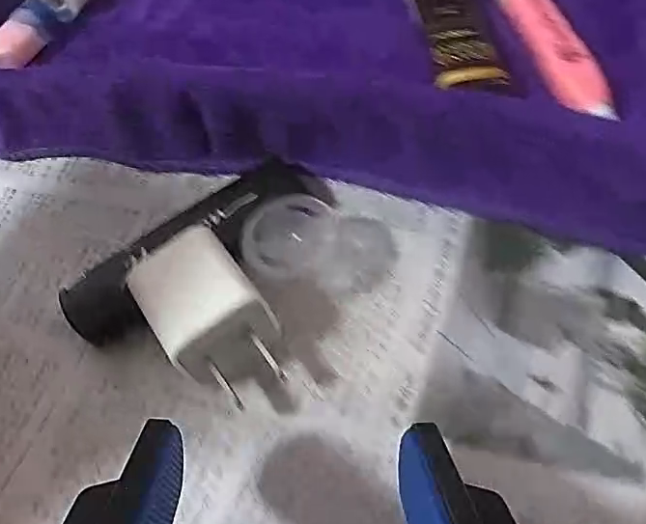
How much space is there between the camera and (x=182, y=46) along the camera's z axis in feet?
0.752

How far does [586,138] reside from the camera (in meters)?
0.129

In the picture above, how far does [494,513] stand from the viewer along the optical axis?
0.289 feet

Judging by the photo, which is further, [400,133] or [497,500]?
[400,133]

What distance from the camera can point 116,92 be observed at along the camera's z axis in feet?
0.572

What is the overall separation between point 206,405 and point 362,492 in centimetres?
4.7

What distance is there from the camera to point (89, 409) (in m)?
0.155

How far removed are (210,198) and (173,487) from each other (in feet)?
0.303

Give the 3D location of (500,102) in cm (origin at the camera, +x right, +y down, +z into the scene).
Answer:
(4.4, -3.9, 13.7)

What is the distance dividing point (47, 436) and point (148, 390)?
3.4 cm

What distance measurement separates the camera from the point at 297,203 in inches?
7.08

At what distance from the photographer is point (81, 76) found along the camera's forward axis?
17.9 cm

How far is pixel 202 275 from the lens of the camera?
0.143m

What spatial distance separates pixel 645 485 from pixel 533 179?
0.081m

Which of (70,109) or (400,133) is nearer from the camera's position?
(400,133)

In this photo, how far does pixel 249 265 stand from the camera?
172 mm

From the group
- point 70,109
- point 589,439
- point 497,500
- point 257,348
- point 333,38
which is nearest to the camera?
point 497,500

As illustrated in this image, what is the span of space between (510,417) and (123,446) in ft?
0.329

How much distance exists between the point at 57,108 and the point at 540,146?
15.9cm

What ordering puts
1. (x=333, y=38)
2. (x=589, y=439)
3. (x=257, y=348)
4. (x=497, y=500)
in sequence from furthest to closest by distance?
(x=333, y=38)
(x=257, y=348)
(x=589, y=439)
(x=497, y=500)

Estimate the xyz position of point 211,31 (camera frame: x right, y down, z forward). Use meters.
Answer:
(-0.045, -0.096, 0.231)

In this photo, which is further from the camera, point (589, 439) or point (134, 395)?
point (134, 395)

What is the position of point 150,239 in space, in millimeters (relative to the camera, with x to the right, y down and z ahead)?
(-51, -7, 170)
